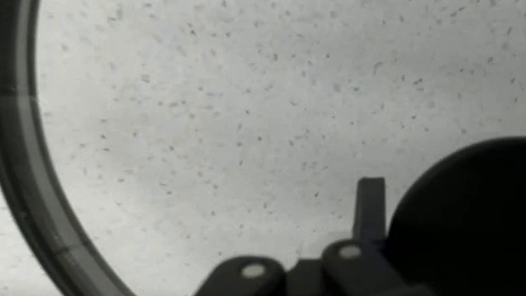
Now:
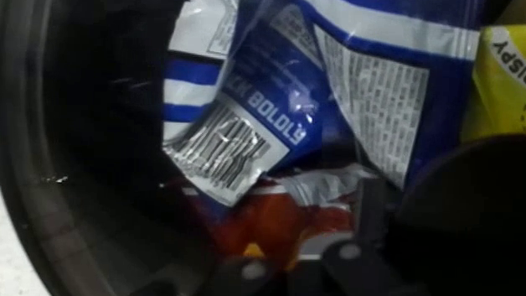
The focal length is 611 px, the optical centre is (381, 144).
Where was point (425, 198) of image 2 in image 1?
moved
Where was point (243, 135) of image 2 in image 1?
out of view
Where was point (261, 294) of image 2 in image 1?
on the gripper
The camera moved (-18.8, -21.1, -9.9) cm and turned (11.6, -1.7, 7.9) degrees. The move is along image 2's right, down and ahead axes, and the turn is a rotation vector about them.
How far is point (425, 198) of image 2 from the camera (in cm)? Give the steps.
Match in image 1: it moved, so can't triangulate
Depth by eye ≈ 14.4 cm
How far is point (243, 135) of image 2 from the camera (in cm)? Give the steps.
Match in image 1: out of view, so can't triangulate
Depth by eye ≈ 20.8 cm
